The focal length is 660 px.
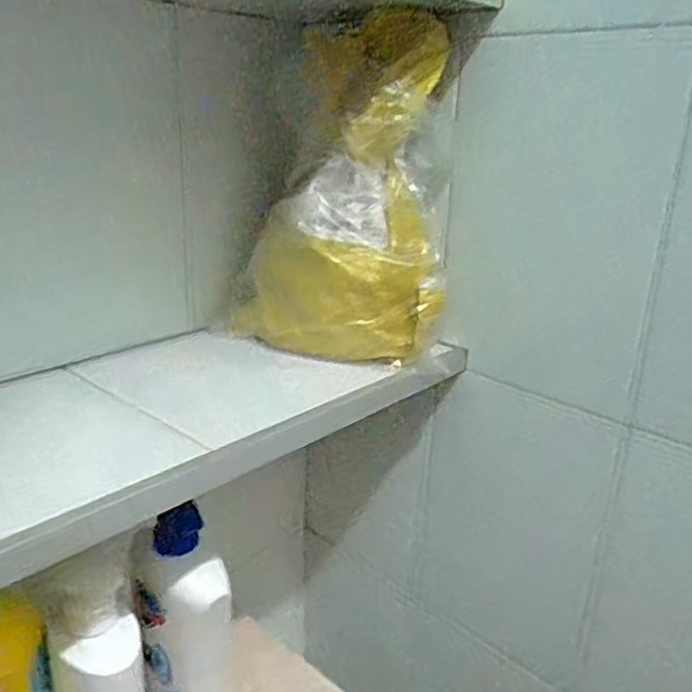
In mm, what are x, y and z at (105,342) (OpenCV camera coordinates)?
(-243, -4, 671)

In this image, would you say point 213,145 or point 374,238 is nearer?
point 374,238

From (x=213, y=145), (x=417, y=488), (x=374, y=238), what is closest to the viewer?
(x=374, y=238)

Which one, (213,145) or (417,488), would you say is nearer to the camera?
(213,145)

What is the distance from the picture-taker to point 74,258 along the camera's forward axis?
65.4cm

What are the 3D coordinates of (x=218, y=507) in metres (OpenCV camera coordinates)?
(-0.157, 0.199, 0.812)

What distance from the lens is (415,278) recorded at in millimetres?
579

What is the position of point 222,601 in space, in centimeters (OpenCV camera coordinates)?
(-10.3, 21.3, 54.9)

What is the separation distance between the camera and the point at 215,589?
546 mm

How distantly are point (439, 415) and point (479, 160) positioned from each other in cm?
28.2

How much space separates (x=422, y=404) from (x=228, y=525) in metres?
0.289

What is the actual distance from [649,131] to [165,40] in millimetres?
427

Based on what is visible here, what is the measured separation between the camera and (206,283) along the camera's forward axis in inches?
26.86

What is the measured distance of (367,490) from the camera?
31.10 inches

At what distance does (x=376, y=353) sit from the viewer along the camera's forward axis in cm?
59.5

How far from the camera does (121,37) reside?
1.984 feet

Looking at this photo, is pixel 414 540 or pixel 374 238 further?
pixel 414 540

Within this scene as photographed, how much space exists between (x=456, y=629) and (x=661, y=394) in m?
0.374

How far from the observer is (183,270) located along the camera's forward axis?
679 millimetres

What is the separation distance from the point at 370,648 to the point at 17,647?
43.1 cm

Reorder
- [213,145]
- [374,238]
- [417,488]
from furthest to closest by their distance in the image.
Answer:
[417,488]
[213,145]
[374,238]

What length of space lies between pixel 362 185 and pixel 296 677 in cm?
47.9

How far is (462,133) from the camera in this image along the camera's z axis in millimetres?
736
